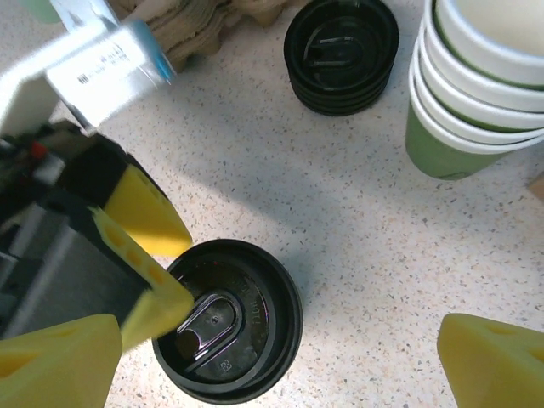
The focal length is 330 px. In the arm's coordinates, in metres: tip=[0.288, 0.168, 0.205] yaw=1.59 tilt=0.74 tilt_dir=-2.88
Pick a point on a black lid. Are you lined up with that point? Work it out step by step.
Black lid: pixel (341, 46)
Going straight down, the gripper lands at: (327, 305)
Error right in the image ≈ 0.026 m
Error up in the image ≈ 0.212 m
Image right, in the arm's axes = (cos(yaw), sin(yaw)) = (cos(1.59), sin(1.59)) = (-0.019, 1.000)
Image up, in the arm's axes = (-sin(yaw), cos(yaw)) = (-1.000, -0.019)
Move = error right × image right + error up × image up = 0.026 × (-0.019, 1.000) + 0.212 × (-1.000, -0.019) = (-0.212, 0.022) m
New position = tip + move = (0.288, 0.168) + (-0.212, 0.022) = (0.076, 0.190) m
Length of the move = √((-0.212)² + 0.022²) = 0.213 m
Lined up (within 0.02 m)? 0.213 ≥ 0.02, so no
